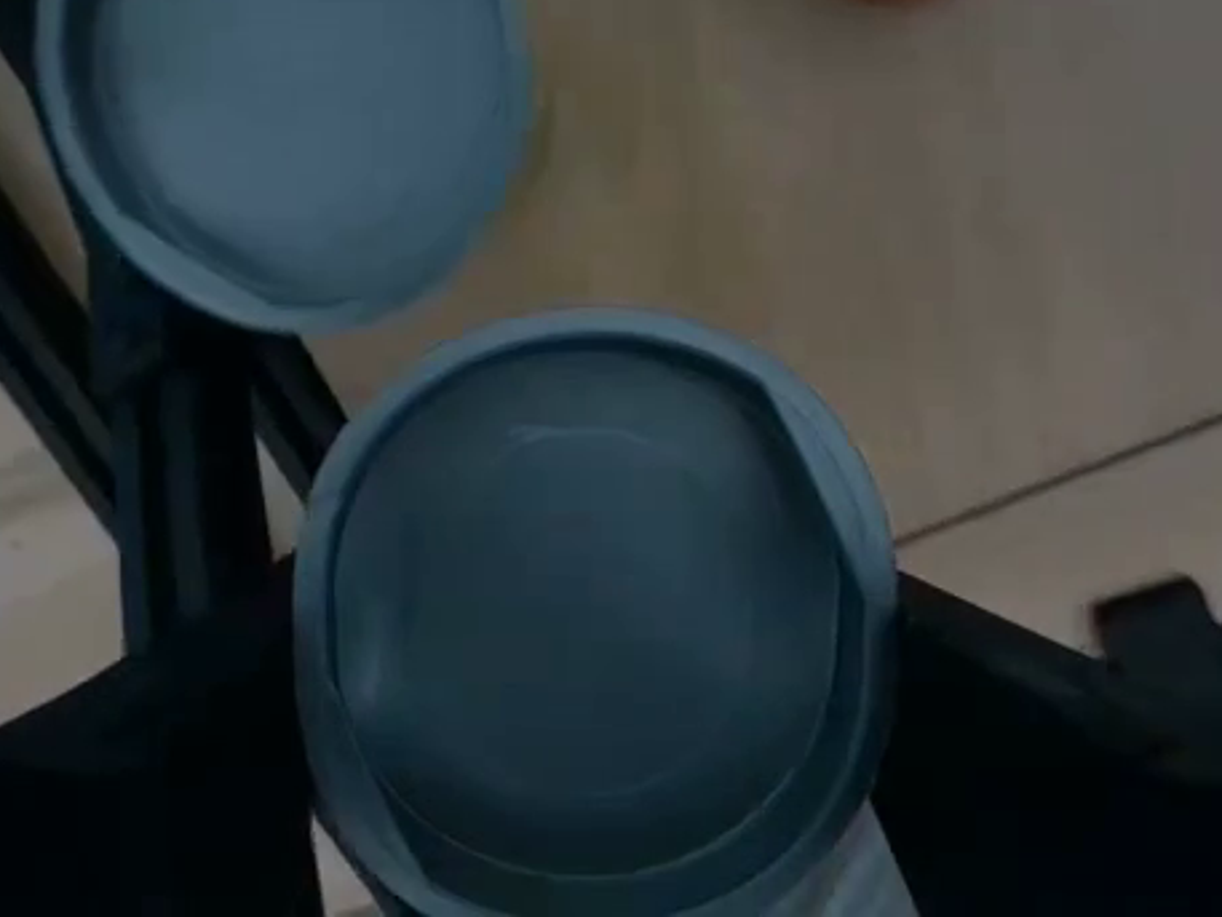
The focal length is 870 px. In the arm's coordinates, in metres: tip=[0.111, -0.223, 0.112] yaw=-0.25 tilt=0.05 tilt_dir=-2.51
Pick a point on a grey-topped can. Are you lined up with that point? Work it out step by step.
Grey-topped can: pixel (586, 626)
Going straight down, the gripper lands at: (591, 595)
Offset right in the image ~ -0.001 m
Offset up in the image ~ 0.005 m (measured parallel to the ground, though from here the point appears below the landing spot)
Image right, in the arm's axes = (cos(yaw), sin(yaw)) = (cos(-0.25), sin(-0.25)) = (0.969, -0.247)
Image up, in the arm's axes = (-sin(yaw), cos(yaw)) = (0.247, 0.969)
Move = offset right * image right + offset up * image up = -0.001 * (0.969, -0.247) + 0.005 * (0.247, 0.969) = (0.000, 0.005) m
Target = tip + move = (0.111, -0.223) + (0.000, 0.005) = (0.111, -0.218) m
Length of the move = sqrt(0.000**2 + 0.005**2) = 0.005 m
Lined up (within 0.02 m)? 0.005 < 0.02, so yes
